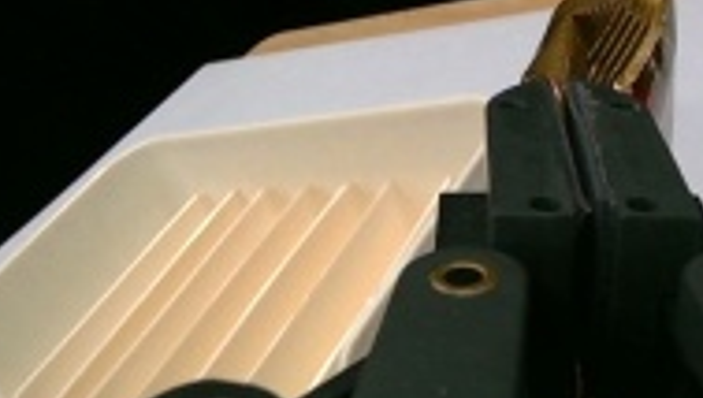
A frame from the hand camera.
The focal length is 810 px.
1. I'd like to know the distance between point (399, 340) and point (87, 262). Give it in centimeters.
36.2
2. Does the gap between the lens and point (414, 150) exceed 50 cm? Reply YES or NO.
NO
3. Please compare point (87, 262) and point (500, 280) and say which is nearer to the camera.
point (500, 280)
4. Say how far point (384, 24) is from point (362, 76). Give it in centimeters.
12.4
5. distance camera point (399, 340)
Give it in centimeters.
6.6
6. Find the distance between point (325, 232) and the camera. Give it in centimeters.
34.1
